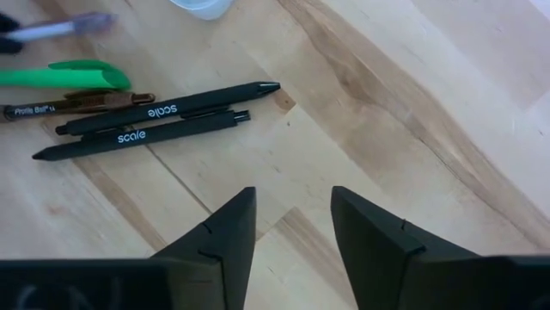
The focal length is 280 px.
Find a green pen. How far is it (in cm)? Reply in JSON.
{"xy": [84, 74], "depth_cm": 17.1}
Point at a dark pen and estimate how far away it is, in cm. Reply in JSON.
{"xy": [204, 102], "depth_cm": 16.8}
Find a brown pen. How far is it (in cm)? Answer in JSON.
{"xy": [88, 102], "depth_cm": 17.6}
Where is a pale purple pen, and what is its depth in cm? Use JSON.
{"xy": [82, 24], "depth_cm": 18.1}
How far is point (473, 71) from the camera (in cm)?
16.1
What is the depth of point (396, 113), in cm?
16.6
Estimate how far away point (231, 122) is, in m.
0.168
